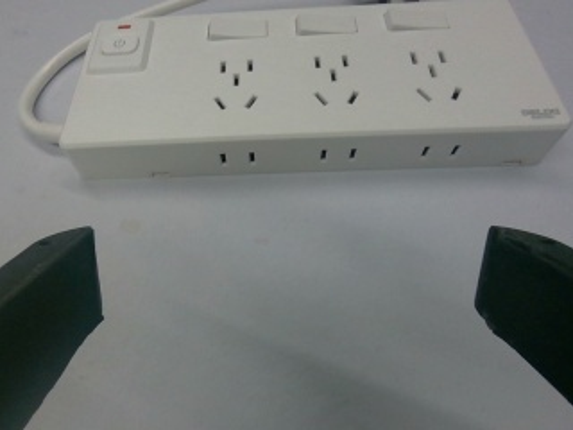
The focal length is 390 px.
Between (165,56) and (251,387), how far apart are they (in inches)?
6.05

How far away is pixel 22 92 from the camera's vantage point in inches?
8.16

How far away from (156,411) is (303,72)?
0.496ft

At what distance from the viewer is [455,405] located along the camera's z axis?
13.6 centimetres

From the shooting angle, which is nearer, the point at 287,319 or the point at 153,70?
the point at 287,319

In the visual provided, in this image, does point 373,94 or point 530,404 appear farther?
point 373,94

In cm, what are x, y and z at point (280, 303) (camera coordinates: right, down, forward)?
(-0.3, 3.4, 15.1)

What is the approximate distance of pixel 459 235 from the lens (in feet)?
0.550

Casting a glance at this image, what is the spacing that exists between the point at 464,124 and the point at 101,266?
16.1 centimetres

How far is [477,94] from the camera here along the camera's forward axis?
0.569 ft

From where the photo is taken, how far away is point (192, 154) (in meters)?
0.168

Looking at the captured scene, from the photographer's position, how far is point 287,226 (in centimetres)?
16.8

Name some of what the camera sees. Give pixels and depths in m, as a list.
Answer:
- power strip (319, 85): 0.175 m

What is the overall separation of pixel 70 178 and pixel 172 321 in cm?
9.0

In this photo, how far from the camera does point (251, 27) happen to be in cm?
19.4

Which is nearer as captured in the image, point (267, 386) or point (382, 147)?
point (267, 386)

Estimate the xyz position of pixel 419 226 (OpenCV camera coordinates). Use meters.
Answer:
(0.055, 0.005, 0.169)

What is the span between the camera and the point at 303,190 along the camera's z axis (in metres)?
0.177
